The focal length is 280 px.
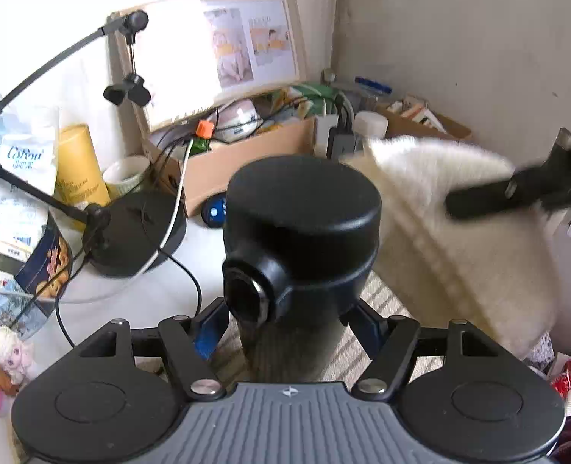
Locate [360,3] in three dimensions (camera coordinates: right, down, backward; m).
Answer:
(0.180, -0.557, -0.505)

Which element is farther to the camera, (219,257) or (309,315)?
(219,257)

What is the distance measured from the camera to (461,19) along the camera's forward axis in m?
0.367

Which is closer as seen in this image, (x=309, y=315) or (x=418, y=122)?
(x=309, y=315)

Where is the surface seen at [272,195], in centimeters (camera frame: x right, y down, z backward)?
(-0.4, -1.1, -8.5)

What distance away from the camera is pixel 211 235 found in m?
0.378

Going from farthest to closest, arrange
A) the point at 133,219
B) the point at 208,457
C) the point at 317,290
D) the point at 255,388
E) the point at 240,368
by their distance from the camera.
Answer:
the point at 133,219 → the point at 240,368 → the point at 317,290 → the point at 255,388 → the point at 208,457

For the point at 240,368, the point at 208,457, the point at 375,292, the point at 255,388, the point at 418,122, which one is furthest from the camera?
the point at 418,122

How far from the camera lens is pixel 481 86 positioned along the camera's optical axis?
1.372 feet

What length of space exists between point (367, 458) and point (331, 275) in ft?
0.175

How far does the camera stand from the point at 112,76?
348 mm

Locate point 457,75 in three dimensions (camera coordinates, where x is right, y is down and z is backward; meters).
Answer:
(0.357, -0.327, -0.445)

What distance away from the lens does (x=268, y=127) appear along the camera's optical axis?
1.539ft

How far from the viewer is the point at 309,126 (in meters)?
0.487

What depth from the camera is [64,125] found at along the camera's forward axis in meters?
0.327

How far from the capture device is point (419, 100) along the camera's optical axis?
52.8cm

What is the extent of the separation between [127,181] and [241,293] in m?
0.406

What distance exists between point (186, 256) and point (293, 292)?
0.964 ft

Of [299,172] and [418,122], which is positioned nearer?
[299,172]

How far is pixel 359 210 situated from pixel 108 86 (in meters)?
0.355

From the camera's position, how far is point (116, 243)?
31.9cm

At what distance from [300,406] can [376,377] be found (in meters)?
0.021

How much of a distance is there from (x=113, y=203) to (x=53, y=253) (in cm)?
13.2
